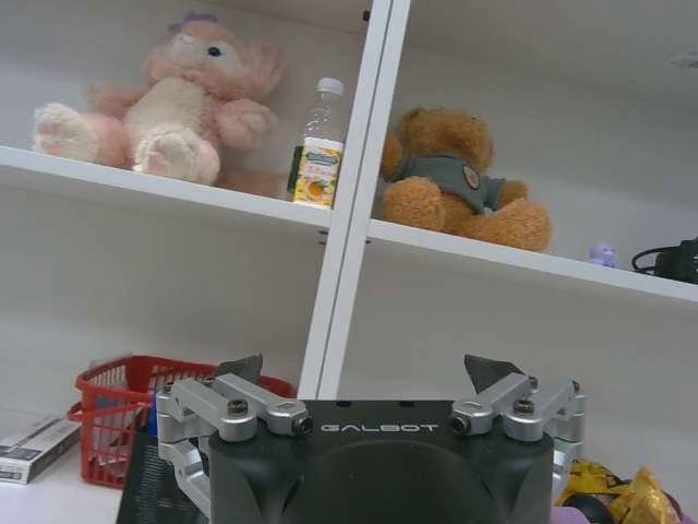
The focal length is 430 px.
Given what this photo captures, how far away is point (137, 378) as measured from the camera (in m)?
0.614

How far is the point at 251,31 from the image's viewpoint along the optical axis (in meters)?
0.666

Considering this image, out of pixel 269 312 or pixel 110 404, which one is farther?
pixel 269 312

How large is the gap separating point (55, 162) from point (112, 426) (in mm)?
286

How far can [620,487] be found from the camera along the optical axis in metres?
0.578

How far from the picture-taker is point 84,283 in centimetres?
63.9

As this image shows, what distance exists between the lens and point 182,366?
0.634 metres

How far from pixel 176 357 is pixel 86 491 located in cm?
21.5

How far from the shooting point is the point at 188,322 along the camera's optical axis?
0.649m

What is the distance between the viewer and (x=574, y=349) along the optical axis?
2.254 ft

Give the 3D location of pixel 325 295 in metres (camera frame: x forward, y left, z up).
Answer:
(0.426, 0.019, -0.030)

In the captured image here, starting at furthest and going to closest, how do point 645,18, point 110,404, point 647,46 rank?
point 647,46
point 645,18
point 110,404

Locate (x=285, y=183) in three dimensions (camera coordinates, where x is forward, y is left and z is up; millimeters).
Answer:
(604, 84, 115)

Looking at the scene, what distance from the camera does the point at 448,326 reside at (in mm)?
676

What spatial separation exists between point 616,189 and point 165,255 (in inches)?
28.92

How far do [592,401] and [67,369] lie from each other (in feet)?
2.709

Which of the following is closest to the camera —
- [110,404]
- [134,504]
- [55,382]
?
[134,504]

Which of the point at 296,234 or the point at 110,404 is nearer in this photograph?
the point at 110,404

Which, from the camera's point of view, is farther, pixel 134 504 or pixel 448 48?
pixel 448 48

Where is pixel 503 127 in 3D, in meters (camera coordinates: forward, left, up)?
(0.688, -0.257, 0.224)

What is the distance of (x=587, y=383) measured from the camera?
2.260 ft

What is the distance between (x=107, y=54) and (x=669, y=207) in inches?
36.90

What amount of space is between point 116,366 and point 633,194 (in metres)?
0.838
